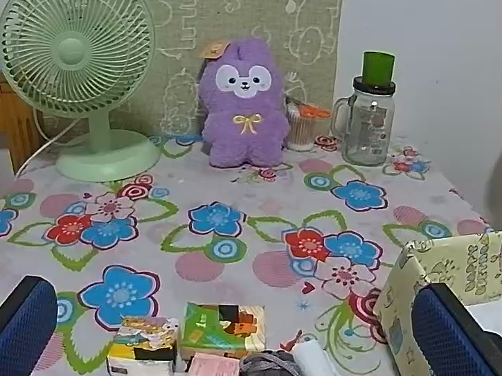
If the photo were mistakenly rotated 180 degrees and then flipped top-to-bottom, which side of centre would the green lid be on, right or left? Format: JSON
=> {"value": "left"}
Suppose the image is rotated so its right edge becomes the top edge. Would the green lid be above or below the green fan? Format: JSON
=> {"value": "above"}
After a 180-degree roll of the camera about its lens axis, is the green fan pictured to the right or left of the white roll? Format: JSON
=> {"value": "right"}
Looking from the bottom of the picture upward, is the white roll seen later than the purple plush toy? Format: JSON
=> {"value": "no"}
